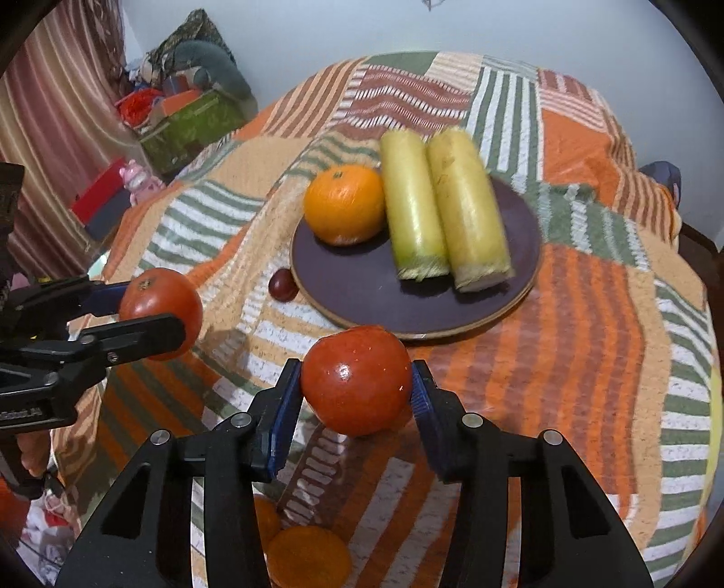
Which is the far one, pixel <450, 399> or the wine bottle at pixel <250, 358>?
No wine bottle in view.
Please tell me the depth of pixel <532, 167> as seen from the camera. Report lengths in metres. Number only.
0.248
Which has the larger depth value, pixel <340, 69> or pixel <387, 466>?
pixel <340, 69>
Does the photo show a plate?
Yes.
